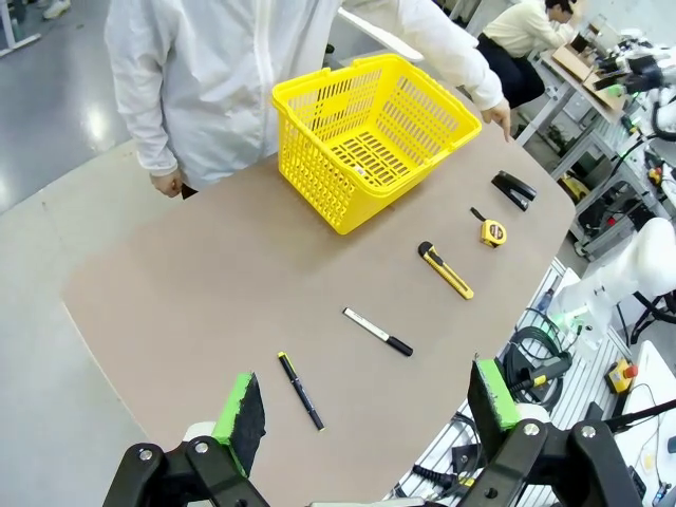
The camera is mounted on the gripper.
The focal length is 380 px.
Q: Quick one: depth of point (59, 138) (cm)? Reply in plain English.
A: The distance between the lens and point (59, 138) is 161.8 cm.
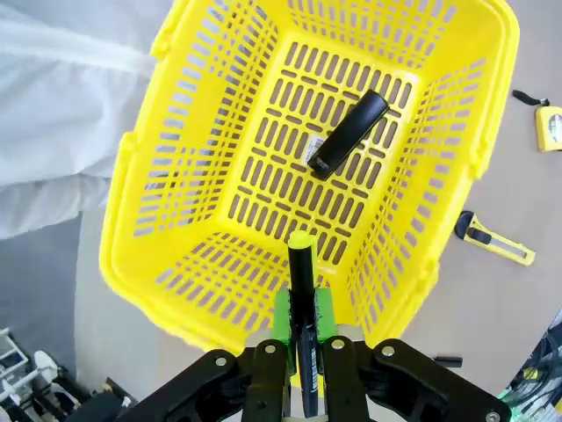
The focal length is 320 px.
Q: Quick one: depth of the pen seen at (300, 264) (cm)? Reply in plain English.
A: The distance between the lens and the pen seen at (300, 264) is 13.8 cm.
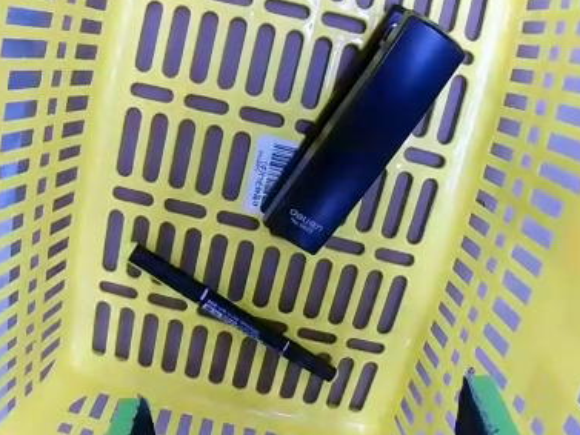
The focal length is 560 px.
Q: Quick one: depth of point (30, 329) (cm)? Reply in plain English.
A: The distance between the lens and point (30, 329) is 24.3 cm.
